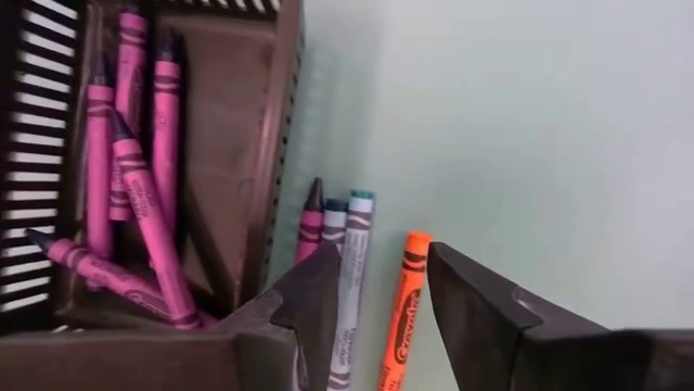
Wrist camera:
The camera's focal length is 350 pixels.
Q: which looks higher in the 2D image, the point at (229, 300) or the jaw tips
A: The jaw tips are higher in the 2D image.
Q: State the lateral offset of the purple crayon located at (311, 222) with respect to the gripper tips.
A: 2.4 cm to the left or so.
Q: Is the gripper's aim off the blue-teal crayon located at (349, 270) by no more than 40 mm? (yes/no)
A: yes
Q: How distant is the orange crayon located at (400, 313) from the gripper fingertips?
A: About 3.0 cm from the orange crayon located at (400, 313).
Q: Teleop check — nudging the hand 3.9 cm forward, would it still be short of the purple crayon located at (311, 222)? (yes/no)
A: no
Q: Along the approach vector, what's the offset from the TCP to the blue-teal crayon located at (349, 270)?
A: That'd be 1.7 cm.
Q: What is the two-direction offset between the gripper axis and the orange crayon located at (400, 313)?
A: The in-plane displacement from the gripper axis to the orange crayon located at (400, 313) amounts to 0.8 cm to the right and 2.7 cm down.
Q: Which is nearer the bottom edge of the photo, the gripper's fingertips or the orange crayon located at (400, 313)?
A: The orange crayon located at (400, 313) is closer to the bottom edge than the gripper's fingertips.
